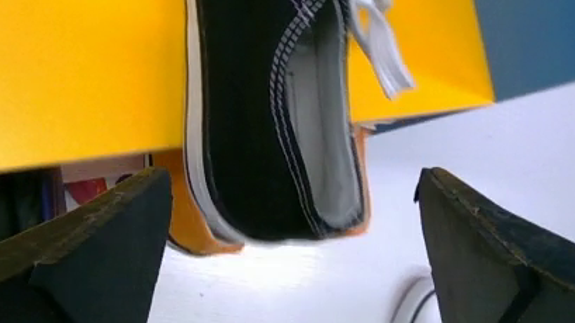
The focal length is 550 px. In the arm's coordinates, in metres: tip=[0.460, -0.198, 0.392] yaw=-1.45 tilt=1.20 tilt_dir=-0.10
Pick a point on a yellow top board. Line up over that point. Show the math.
Yellow top board: pixel (23, 24)
Going straight down, the gripper lands at: (205, 203)
Error right in the picture ≈ -0.070 m
Error up in the picture ≈ 0.068 m
Picture right, in the arm's axes = (cos(yaw), sin(yaw)) = (cos(-1.45), sin(-1.45)) = (0.121, -0.993)
Picture up, in the arm's axes = (-sin(yaw), cos(yaw)) = (0.993, 0.121)
Move = error right × picture right + error up × picture up = -0.070 × (0.121, -0.993) + 0.068 × (0.993, 0.121) = (0.059, 0.078) m
Target = tip + move = (0.460, -0.198) + (0.059, 0.078) = (0.519, -0.120) m
Distance to move = √(0.059² + 0.078²) = 0.098 m
Lined up before moving (within 0.02 m)? 0.098 ≥ 0.02, so no
